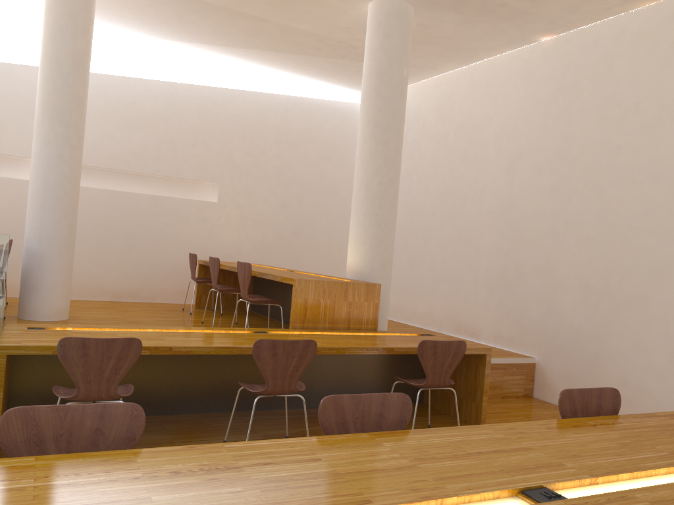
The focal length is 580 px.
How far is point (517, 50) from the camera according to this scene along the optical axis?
6116mm

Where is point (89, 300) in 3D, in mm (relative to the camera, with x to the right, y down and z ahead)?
(-3023, 590, 7120)

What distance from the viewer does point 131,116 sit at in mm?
7317

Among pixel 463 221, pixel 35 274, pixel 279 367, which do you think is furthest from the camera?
pixel 463 221

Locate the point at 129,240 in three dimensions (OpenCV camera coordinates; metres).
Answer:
(-2.61, -0.15, 7.36)

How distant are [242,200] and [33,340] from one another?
199 inches

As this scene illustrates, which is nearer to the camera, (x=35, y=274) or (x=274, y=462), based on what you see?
(x=274, y=462)

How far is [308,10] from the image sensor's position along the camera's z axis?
5.77 m

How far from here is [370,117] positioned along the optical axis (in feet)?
17.3

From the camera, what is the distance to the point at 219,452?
166cm

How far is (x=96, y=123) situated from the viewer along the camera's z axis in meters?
7.14

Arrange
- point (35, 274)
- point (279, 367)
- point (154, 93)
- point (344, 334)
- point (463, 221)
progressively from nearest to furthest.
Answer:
point (279, 367), point (344, 334), point (35, 274), point (463, 221), point (154, 93)

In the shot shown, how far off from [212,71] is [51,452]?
22.8 ft

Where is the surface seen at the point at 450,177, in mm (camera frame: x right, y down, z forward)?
(1355, -899, 6965)

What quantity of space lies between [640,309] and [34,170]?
5308mm

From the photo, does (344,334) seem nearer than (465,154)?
Yes

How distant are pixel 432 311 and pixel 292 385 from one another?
400 centimetres

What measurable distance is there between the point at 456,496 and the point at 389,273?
12.7 feet

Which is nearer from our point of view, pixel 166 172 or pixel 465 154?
pixel 465 154

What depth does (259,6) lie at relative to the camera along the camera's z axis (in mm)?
5820

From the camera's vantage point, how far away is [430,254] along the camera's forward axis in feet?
23.7

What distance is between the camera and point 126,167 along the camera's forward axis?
731 centimetres

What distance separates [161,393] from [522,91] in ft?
14.9
